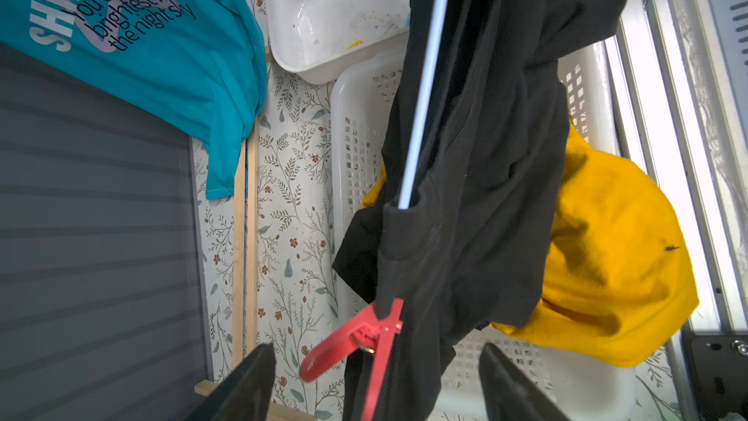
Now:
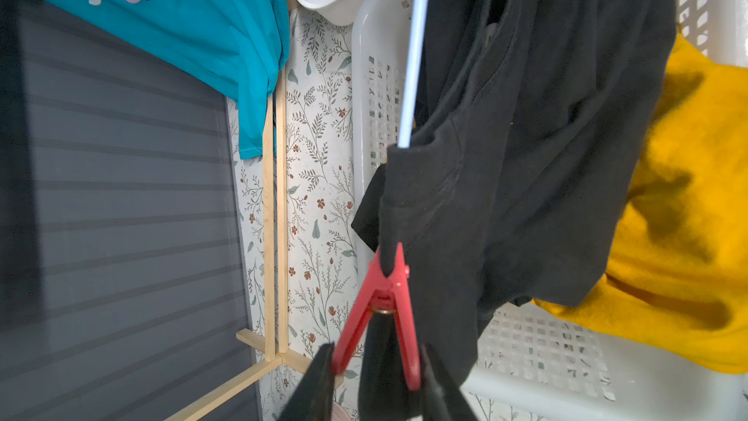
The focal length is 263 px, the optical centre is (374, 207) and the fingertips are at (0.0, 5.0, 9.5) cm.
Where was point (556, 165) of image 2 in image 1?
[501, 213]
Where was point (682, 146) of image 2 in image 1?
[580, 203]
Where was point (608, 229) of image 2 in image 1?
[541, 262]
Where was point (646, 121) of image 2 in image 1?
[557, 184]
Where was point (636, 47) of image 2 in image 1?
[548, 130]
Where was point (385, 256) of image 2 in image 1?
[381, 304]
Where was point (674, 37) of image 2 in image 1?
[569, 127]
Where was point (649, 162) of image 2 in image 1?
[562, 213]
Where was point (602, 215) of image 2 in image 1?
[536, 251]
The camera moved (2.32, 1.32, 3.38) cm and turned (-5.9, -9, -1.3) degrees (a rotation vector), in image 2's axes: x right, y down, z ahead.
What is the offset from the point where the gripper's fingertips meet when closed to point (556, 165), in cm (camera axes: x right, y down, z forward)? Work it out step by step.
In image 1: (501, 213)
Lens distortion: small, but non-square pixels can throw off triangulation
Depth ≈ 18.0 cm
Right of the camera ≈ 12.5 cm
Down from the camera ≈ -2.7 cm
From the fingertips = (right, down, depth) - fingertips = (12.5, -2.7, 18.0) - (0.0, 5.0, 9.5) = (12.5, -7.7, 8.5) cm
Between the fingers? no
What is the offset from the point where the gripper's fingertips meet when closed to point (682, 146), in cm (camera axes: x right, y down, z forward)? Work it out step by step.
In image 1: (580, 203)
Lens distortion: small, but non-square pixels can throw off triangulation
Depth ≈ 15.4 cm
Right of the camera ≈ 18.1 cm
Down from the camera ≈ -3.4 cm
From the fingertips = (right, down, depth) - fingertips = (18.1, -3.4, 15.4) - (0.0, 5.0, 9.5) = (18.1, -8.4, 5.9) cm
Between the fingers? no
